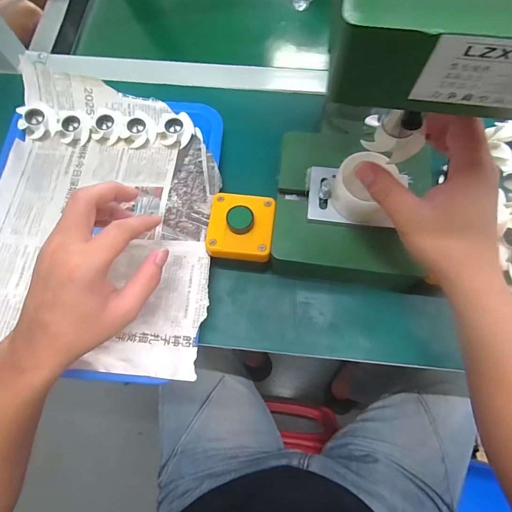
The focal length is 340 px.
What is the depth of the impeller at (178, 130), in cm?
41.8
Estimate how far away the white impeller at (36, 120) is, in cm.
41.9
